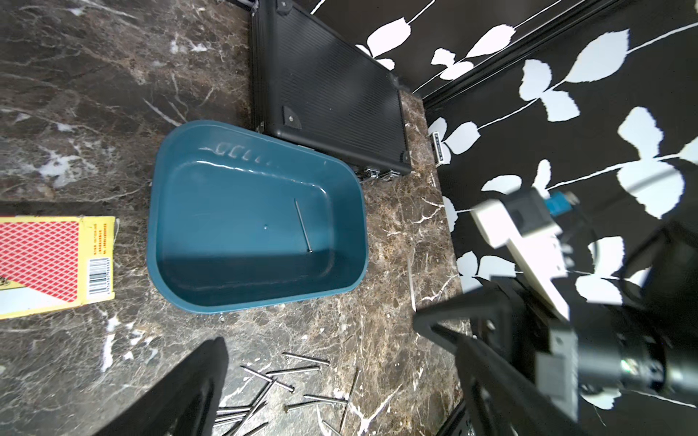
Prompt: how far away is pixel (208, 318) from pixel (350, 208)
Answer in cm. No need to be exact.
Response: 22 cm

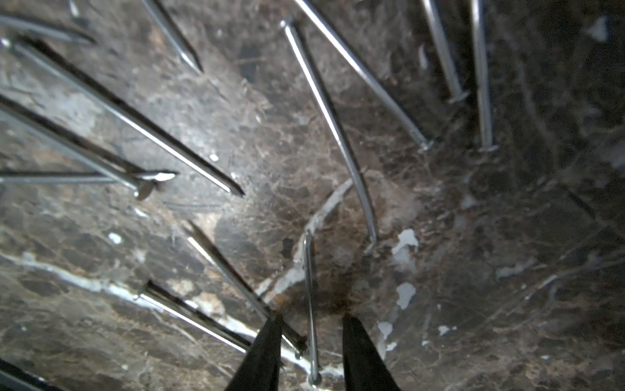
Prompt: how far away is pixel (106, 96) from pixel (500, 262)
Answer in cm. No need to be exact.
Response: 15 cm

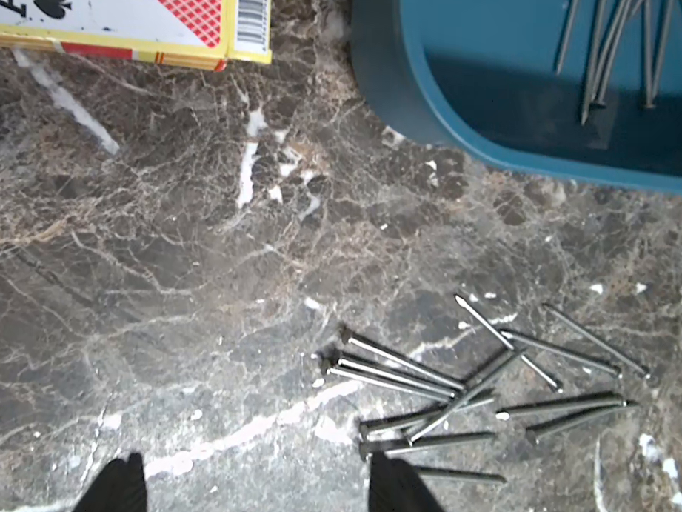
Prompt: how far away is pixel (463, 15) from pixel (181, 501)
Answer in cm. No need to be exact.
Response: 23 cm

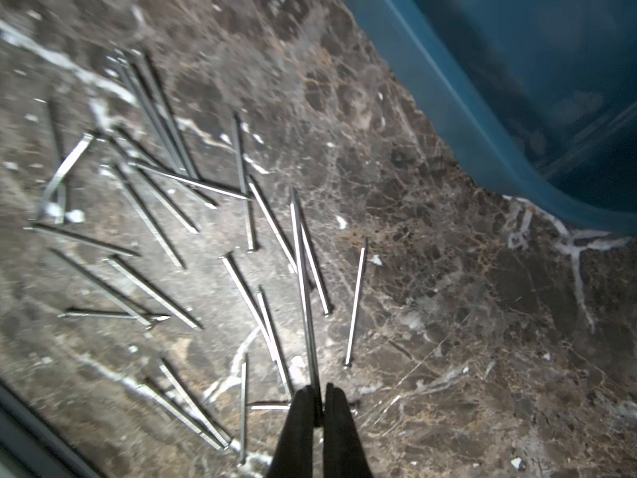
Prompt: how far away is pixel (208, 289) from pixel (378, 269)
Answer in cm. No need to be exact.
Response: 11 cm

